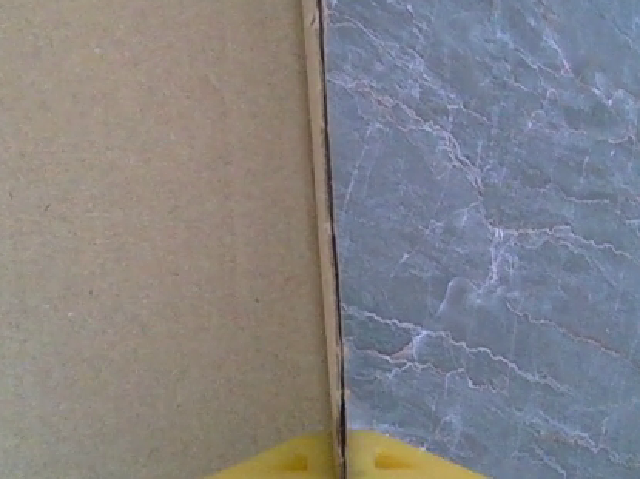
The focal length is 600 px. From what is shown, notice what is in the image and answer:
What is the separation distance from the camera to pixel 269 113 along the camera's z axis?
16.4 cm

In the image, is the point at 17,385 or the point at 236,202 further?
the point at 236,202

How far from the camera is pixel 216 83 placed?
16.0 centimetres

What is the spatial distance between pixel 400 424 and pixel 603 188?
11.6 centimetres

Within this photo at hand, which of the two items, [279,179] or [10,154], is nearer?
[10,154]

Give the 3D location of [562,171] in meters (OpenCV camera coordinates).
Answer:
(0.084, -0.024, 0.206)

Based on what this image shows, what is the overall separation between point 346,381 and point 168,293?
0.052m

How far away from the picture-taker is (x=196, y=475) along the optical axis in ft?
0.471

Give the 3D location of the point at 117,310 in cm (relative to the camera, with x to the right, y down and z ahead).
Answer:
(-4.7, 1.6, 14.2)

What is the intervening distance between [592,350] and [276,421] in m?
0.114

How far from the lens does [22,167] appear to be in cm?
13.8

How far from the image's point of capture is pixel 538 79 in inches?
8.19

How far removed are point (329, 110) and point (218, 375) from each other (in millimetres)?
79

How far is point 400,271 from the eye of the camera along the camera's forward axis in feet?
0.571

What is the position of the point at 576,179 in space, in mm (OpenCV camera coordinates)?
(90, -21, 209)

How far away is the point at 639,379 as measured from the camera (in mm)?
207

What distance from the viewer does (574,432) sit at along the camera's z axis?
0.629 feet

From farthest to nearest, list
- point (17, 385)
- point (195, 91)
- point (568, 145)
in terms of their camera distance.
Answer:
1. point (568, 145)
2. point (195, 91)
3. point (17, 385)

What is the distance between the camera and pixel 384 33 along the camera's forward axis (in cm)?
18.4

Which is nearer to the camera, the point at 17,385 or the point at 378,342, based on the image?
the point at 17,385

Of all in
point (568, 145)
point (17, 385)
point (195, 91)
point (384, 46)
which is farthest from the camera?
point (568, 145)

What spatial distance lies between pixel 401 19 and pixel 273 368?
114mm

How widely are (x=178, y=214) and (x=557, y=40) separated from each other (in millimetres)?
153
